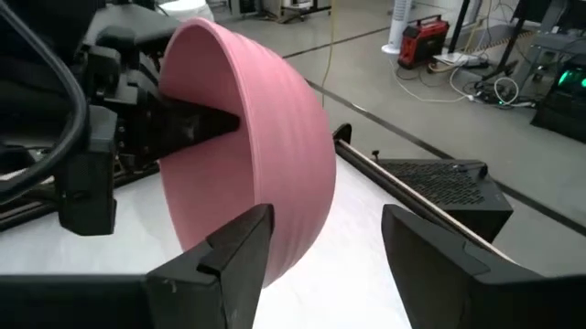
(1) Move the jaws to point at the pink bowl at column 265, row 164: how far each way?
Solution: Left by 2.3 cm; up by 1.5 cm
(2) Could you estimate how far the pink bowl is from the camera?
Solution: 11.6 cm
